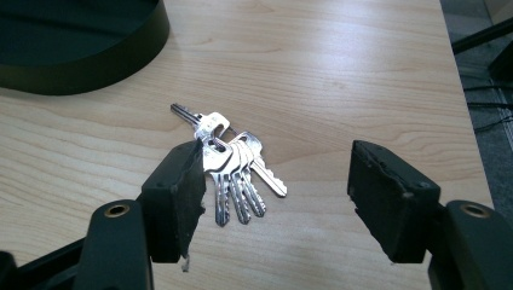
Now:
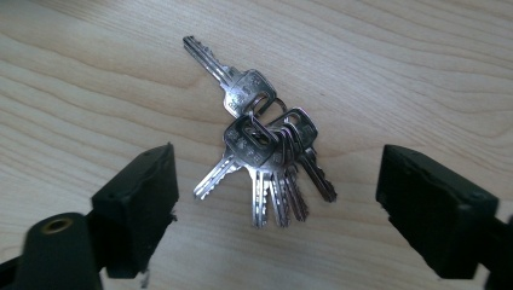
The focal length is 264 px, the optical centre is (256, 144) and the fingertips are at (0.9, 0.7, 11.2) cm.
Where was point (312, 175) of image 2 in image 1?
[264, 177]
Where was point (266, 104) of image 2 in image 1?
[223, 132]
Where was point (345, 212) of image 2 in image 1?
[297, 206]
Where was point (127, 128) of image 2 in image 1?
[121, 159]
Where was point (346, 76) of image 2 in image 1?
[278, 116]
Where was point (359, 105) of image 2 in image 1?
[291, 130]
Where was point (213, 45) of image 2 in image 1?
[189, 107]
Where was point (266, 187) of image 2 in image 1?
[226, 186]
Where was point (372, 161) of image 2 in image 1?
[309, 164]
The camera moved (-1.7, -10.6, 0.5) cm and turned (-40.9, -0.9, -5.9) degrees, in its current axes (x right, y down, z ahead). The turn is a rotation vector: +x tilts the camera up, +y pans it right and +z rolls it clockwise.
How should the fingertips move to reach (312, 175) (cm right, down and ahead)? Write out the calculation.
Same point in image 1: (264, 177)
Lens distortion: small
Corrected for the turn = (264, 177) rotated by (40.9, 0.9, 5.9) degrees = (278, -31)
Parallax in y = -31 − 175 = -206 px
Pixels from centre = -31 − 144 = -175 px
Depth = (focal length × move down − pixels from centre × move ahead) / parallax = (264 × (-10.6) − (-175) × 0.5) / (-206) = (-2798.4 − (-87.5)) / (-206) = -2710.9 / (-206) = 13.2 cm
Right of the camera = (x − centre x) × depth / focal length = (312 − 256) × 13.2 / 264 = 2.8 cm
Down from the camera = (y − centre y) × depth / focal length = (175 − 144) × 13.2 / 264 = 1.6 cm
Offset = (right, down, depth) − fingertips = (2.8, 1.6, 13.2) − (0.9, 0.7, 11.2) = (1.9, 0.9, 2.0) cm
Between the fingers? no
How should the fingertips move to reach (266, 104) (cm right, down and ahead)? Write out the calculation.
Same point in image 1: (223, 132)
Lens distortion: small
Corrected for the turn = (223, 132) rotated by (40.9, 0.9, 5.9) degrees = (230, -111)
Parallax in y = -111 − 104 = -215 px
Pixels from centre = -111 − 144 = -255 px
Depth = (focal length × move down − pixels from centre × move ahead) / parallax = (264 × (-10.6) − (-255) × 0.5) / (-215) = (-2798.4 − (-127.5)) / (-215) = -2670.9 / (-215) = 12.4 cm
Right of the camera = (x − centre x) × depth / focal length = (266 − 256) × 12.4 / 264 = 0.5 cm
Down from the camera = (y − centre y) × depth / focal length = (104 − 144) × 12.4 / 264 = -1.9 cm
Offset = (right, down, depth) − fingertips = (0.5, -1.9, 12.4) − (0.9, 0.7, 11.2) = (-0.4, -2.6, 1.2) cm
Between the fingers? no
